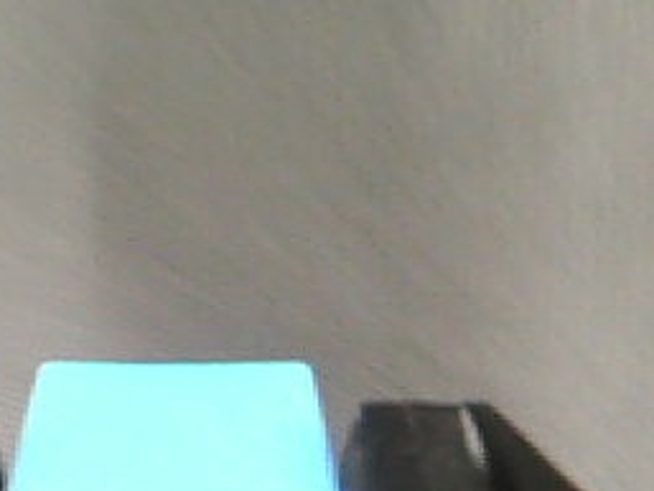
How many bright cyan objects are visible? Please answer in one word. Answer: One
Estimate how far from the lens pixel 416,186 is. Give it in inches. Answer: 7.9
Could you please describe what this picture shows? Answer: The picture shows a blurry, greyish-brown surface with a bright, smooth-looking object and a dark object along the bottom edge.
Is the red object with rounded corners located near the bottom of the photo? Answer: The object with rounded corners near the bottom is cyan, not red.
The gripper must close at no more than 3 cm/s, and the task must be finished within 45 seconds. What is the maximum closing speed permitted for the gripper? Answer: The maximum permitted closing speed is 3 cm/s.
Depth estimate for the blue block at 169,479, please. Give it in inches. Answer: 3.9
